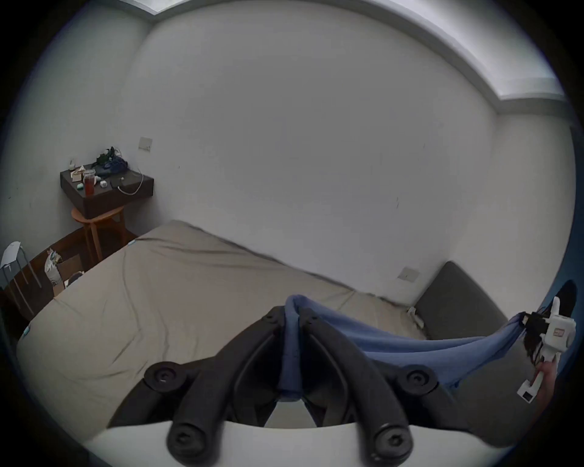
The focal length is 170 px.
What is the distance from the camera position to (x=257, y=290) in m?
0.823

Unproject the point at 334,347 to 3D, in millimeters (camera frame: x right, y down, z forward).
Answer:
(19, 52, 67)

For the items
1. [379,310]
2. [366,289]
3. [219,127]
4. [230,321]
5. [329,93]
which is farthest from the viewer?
[366,289]

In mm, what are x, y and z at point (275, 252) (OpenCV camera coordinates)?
(-105, 119, 1095)

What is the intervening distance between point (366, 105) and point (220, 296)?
3.944 feet

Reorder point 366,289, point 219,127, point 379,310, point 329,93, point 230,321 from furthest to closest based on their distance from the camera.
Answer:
point 366,289 > point 379,310 > point 219,127 > point 329,93 > point 230,321

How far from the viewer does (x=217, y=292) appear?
0.710 m

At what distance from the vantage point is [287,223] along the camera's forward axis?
100.9 cm

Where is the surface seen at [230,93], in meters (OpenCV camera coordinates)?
(-0.356, -0.816, 0.742)

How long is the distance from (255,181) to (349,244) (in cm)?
66.8

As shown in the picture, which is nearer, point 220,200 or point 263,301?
point 263,301

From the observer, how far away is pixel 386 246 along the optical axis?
989 millimetres

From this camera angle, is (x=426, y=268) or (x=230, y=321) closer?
(x=230, y=321)

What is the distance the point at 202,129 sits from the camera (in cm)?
84.0

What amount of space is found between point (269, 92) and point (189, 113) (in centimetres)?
53.8

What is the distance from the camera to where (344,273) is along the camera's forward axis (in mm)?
1097

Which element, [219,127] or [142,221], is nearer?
[219,127]

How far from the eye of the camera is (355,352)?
0.062m

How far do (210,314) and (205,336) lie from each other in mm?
105

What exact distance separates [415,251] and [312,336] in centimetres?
122.0

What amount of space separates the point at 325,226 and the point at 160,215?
123.3cm

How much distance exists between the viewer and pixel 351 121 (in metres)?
0.751

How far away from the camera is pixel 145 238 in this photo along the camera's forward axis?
0.779 m
